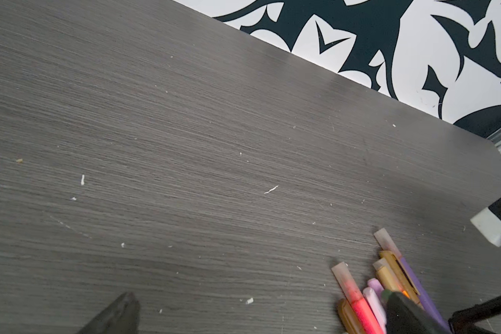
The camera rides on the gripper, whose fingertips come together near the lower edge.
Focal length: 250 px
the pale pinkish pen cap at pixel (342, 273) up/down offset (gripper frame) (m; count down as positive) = 0.126
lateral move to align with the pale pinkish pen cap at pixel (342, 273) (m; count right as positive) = 0.088
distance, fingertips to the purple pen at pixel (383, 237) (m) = 0.279
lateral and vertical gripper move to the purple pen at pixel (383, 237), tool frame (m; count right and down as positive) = (0.159, 0.135)
